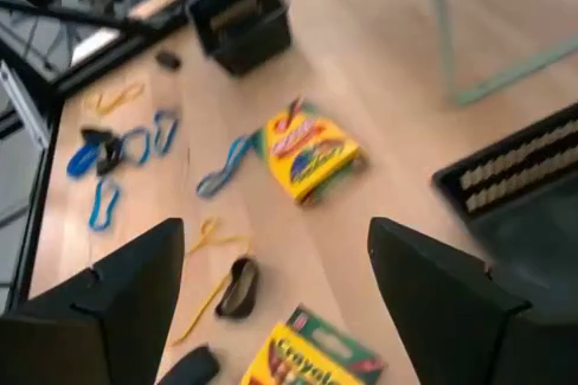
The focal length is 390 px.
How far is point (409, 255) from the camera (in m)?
0.085
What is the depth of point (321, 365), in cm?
24.9
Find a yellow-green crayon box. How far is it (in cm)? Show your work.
Position in the image: (306, 147)
Edge pixels: (272, 172), (334, 123)
Apparent span = sqrt((334 - 272)**2 + (172 - 123)**2) = 79 px
Physical span ~ 7.4 cm
Distance from the camera = focal length * physical span / apparent span = 390 * 7.4 / 79 = 36.5 cm
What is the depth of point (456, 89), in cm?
33.1
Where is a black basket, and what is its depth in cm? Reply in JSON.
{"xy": [534, 191], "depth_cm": 25.8}
